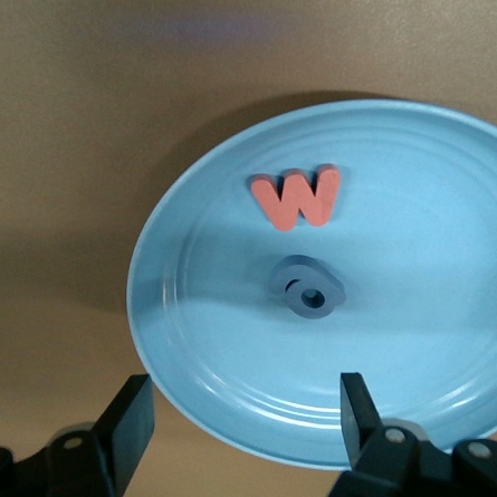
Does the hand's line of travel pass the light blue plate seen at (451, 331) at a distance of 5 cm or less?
No
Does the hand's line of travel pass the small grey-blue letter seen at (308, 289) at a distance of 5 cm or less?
Yes
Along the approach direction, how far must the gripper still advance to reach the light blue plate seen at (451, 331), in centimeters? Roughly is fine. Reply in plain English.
The remaining forward travel before the fingers are even with the light blue plate seen at (451, 331) is 5 cm.
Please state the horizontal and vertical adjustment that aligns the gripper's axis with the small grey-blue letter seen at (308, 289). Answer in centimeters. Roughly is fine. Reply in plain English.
The in-plane displacement from the gripper axis to the small grey-blue letter seen at (308, 289) amounts to 3 cm to the right and 3 cm up.
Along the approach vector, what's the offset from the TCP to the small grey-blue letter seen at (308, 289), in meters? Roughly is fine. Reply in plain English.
The forward distance from the fingertips along the approach axis to the small grey-blue letter seen at (308, 289) is 0.04 m.
